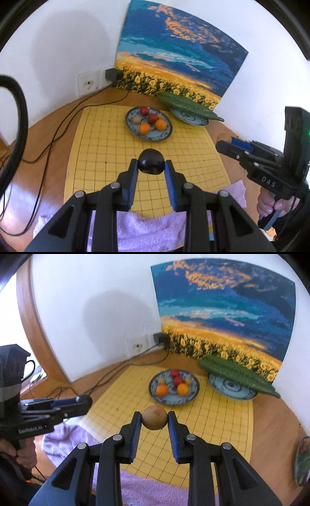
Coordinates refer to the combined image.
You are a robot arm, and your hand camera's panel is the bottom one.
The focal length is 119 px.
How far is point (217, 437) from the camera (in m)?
0.223
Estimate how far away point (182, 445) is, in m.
0.071
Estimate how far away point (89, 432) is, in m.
0.271
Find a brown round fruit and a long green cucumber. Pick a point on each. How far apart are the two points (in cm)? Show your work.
Brown round fruit: at (154, 417), depth ≈ 10.7 cm
Long green cucumber: at (237, 374), depth ≈ 28.7 cm
Offset in the image plane ≈ 24.8 cm
Depth offset = 28.7 − 10.7 = 18.0 cm
Straight-line distance = √(offset in the image plane² + depth offset²) = √(24.8² + 18.0²) = 30.6 cm
